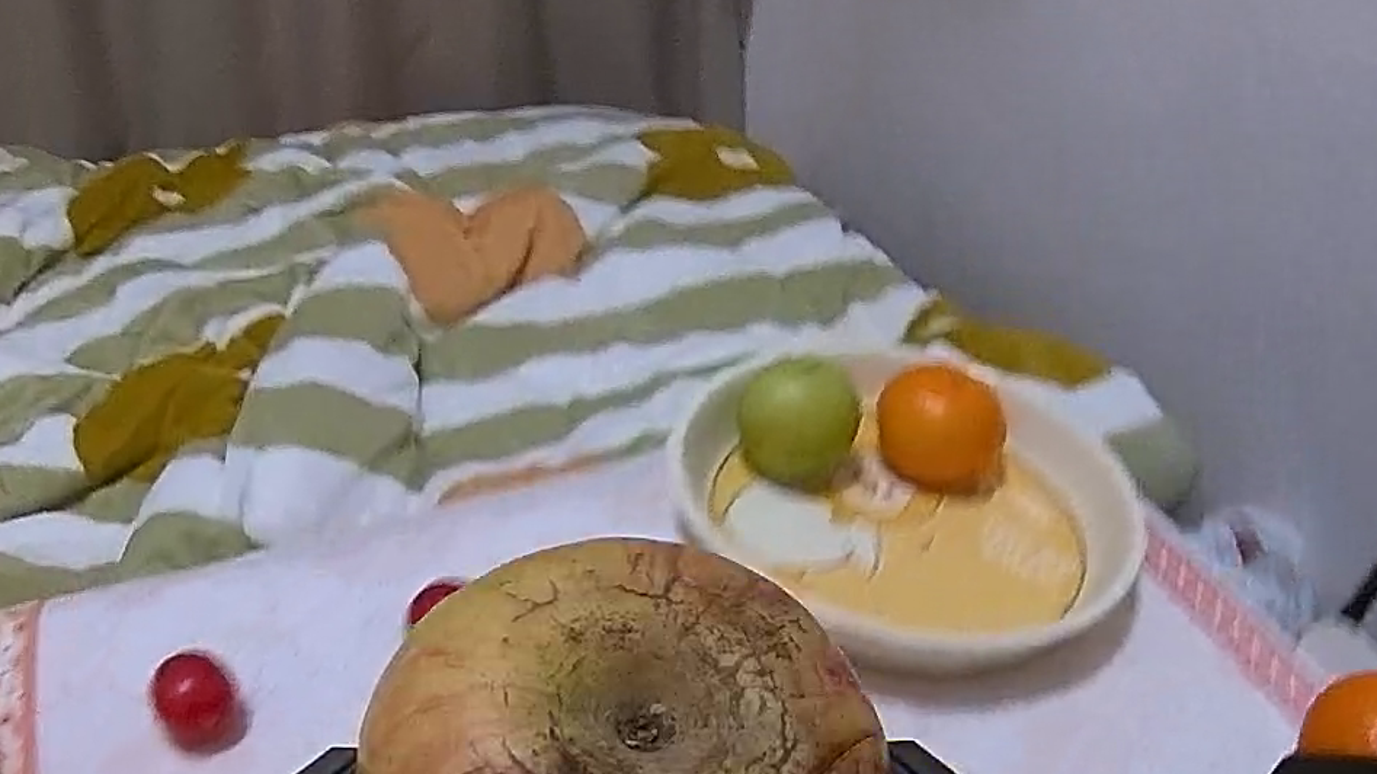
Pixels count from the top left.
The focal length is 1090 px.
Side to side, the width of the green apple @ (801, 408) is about 2.0 in.
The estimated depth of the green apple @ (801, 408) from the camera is 17.6 in.
